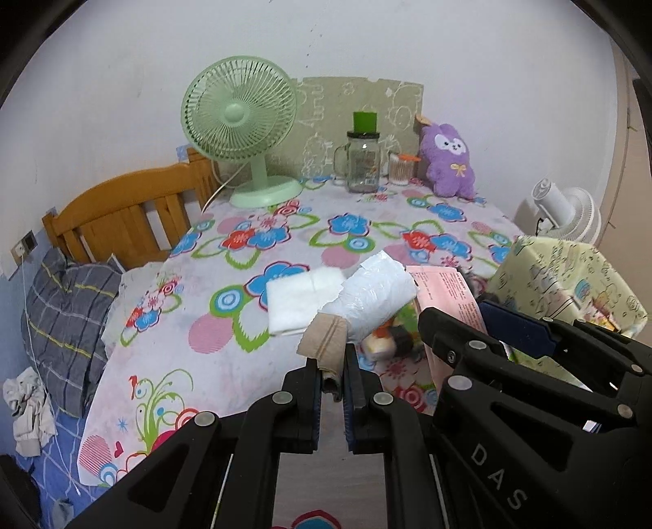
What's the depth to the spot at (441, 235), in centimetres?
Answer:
I'd estimate 39.6 cm.
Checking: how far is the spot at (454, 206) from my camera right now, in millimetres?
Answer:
Roughly 494 mm.
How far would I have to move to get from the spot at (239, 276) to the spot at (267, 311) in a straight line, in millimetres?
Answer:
Estimated: 84 mm.
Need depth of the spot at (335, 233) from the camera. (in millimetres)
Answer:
I'd say 403 mm.
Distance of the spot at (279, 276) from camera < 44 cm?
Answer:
yes
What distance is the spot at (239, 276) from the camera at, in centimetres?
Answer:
Close to 32.7 cm.
